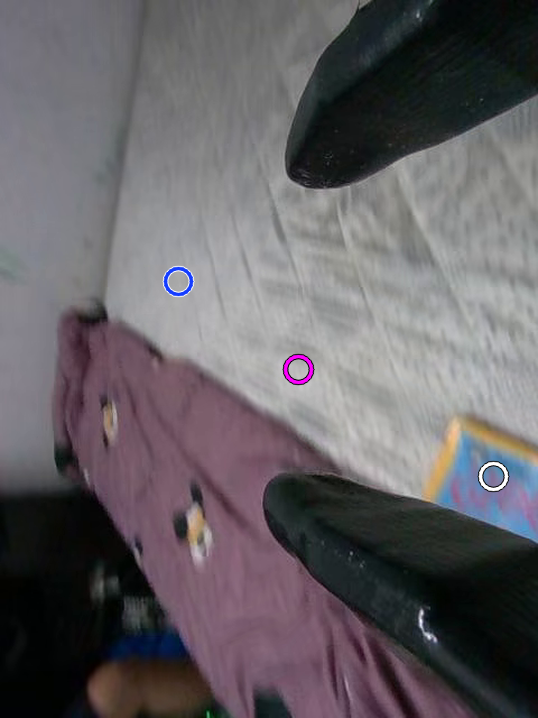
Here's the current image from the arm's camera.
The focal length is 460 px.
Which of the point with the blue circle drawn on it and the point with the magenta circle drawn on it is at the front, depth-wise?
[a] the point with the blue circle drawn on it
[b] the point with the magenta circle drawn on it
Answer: [b]
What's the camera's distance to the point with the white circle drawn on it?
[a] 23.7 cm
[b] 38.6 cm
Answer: [b]
